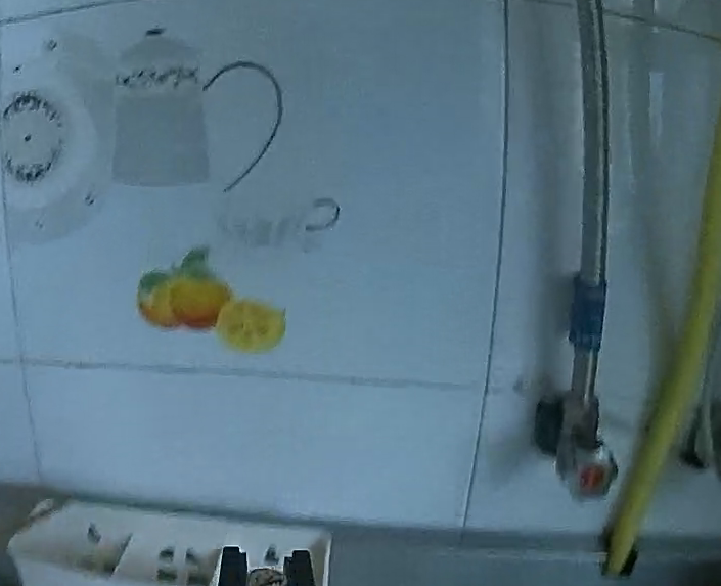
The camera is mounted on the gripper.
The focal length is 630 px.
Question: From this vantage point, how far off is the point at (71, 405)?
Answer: That's 41.9 centimetres.

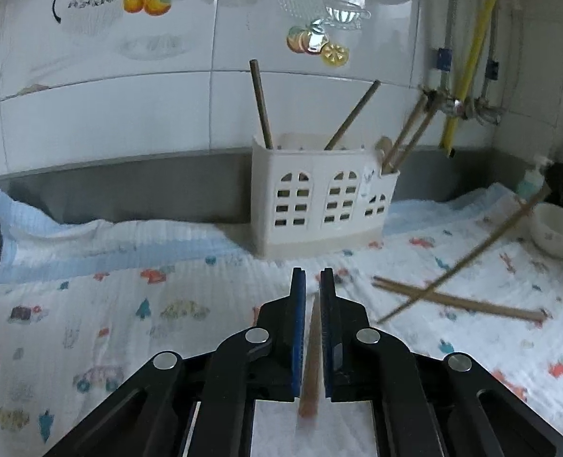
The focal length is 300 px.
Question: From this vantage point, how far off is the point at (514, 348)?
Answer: That's 23.0 centimetres.

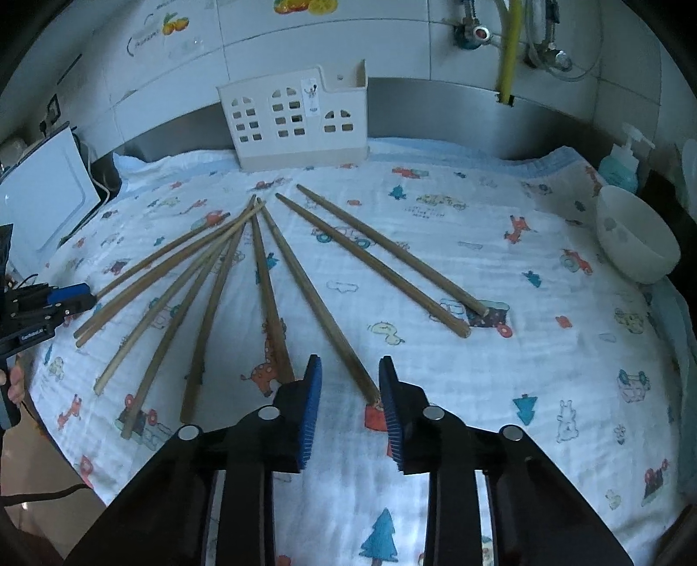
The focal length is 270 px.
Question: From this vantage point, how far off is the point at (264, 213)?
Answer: That's 24.9 centimetres.

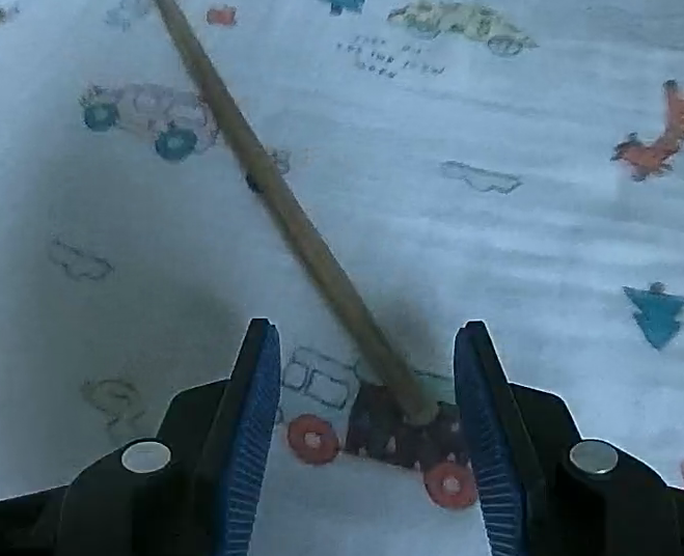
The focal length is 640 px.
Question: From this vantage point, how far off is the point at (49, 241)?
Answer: That's 17.0 centimetres.

